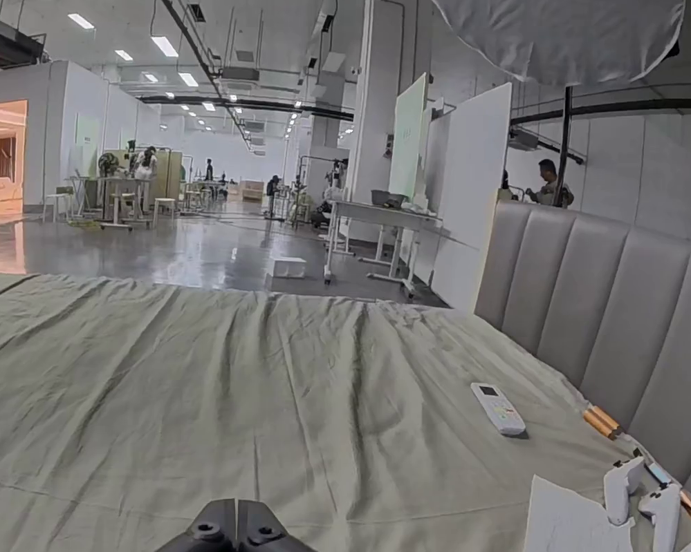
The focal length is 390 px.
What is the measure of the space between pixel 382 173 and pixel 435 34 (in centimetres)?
293.6

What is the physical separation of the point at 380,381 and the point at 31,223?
651.6 cm

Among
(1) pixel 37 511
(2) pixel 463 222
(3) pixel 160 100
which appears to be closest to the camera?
(1) pixel 37 511

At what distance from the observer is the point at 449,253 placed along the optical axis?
337.2 centimetres

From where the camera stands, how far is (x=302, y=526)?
11.73 inches

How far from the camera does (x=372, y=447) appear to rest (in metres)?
0.443

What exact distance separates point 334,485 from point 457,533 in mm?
137

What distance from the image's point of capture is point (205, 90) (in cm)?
714.3

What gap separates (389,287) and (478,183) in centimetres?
132.3

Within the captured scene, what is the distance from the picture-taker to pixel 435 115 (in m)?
4.295

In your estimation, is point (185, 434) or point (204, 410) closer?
point (185, 434)

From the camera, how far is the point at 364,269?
4.446 m

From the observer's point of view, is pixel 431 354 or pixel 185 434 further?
pixel 431 354

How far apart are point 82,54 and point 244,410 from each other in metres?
8.568

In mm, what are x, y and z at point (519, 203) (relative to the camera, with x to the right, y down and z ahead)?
(490, -209, 1048)

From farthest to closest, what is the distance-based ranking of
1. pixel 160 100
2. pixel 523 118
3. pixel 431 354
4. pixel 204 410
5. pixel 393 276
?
pixel 523 118 → pixel 160 100 → pixel 393 276 → pixel 431 354 → pixel 204 410

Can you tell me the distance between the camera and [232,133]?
697.5 cm

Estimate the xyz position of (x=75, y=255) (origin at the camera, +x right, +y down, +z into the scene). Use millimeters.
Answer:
(-2745, -305, 3390)

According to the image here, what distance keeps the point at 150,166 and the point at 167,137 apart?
97.8cm

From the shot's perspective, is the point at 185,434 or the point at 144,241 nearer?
the point at 185,434

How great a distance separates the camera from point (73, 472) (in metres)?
0.274

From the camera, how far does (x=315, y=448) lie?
16.37 inches

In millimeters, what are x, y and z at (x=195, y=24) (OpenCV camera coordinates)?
(-2602, -5216, 6584)
